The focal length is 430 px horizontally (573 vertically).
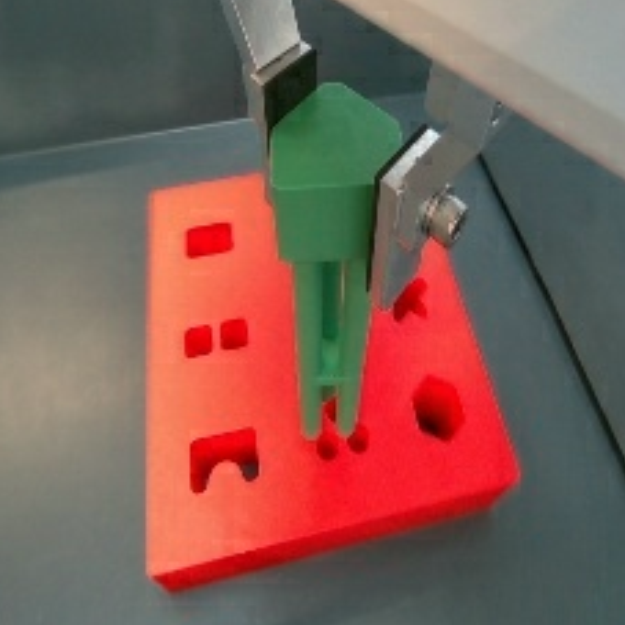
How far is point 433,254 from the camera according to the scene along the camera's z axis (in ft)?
1.117

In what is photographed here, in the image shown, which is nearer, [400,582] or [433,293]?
[400,582]

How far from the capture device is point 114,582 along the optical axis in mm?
278

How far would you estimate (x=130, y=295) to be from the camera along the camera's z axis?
0.374 meters

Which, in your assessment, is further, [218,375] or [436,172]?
[218,375]

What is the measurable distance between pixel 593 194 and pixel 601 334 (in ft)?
0.276

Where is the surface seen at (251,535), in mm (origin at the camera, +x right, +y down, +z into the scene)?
(-35, 97, 247)

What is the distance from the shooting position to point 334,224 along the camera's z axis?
0.135m

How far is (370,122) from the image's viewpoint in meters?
0.138

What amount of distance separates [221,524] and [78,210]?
291mm

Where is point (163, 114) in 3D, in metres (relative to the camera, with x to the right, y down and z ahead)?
(-0.158, -0.158, 0.457)

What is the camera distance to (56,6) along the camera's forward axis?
0.381m

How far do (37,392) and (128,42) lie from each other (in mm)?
256

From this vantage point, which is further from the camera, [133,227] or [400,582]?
[133,227]

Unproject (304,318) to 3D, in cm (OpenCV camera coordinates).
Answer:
(-0.3, 0.2, 17.9)

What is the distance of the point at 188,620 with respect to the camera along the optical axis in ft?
0.888

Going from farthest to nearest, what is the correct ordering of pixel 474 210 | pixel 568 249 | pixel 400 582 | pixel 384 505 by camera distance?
pixel 474 210
pixel 568 249
pixel 400 582
pixel 384 505

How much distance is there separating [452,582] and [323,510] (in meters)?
0.104

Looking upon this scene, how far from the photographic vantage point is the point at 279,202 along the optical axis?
0.428 ft

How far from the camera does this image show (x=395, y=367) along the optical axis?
11.68 inches

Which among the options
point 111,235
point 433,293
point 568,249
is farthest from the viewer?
point 111,235

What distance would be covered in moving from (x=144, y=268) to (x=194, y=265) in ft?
0.280

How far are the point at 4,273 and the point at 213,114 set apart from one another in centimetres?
23.2
